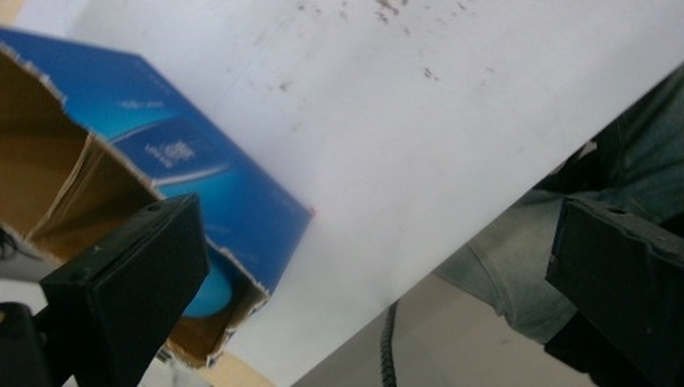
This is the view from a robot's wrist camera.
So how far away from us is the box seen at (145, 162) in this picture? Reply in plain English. I'd say 9.3 inches.
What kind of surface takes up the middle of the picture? It is a flat white tabletop with some dark marks on it.
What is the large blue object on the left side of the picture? It is an open box with rough, torn-looking edges.
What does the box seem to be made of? Corrugated cardboard
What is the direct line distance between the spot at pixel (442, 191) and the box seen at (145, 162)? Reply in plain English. Looks like 10.8 inches.
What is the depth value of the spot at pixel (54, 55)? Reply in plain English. Estimated at 9.7 inches.
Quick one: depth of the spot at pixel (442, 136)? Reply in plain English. I'd estimate 14.0 inches.
